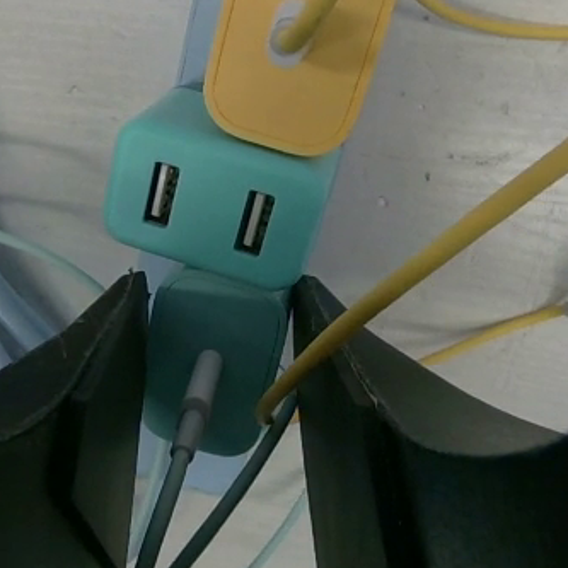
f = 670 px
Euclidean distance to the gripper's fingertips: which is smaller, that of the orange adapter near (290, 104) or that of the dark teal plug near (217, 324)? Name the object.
the dark teal plug
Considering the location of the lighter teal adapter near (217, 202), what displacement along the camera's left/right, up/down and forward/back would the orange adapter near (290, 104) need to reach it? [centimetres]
1.3 centimeters to the left, 1.7 centimeters down, 0.6 centimeters forward
